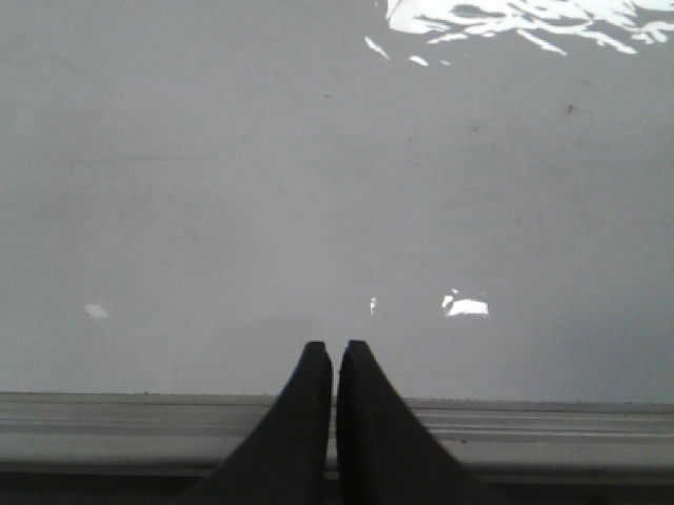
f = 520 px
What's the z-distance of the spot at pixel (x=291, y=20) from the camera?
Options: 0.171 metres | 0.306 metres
0.171 metres
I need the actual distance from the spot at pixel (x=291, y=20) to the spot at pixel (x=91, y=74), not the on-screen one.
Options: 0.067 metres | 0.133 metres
0.067 metres
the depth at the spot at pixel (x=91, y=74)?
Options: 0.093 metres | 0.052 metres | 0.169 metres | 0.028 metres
0.169 metres
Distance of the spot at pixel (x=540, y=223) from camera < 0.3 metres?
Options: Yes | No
Yes
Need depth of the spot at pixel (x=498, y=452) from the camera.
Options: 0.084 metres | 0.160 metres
0.160 metres
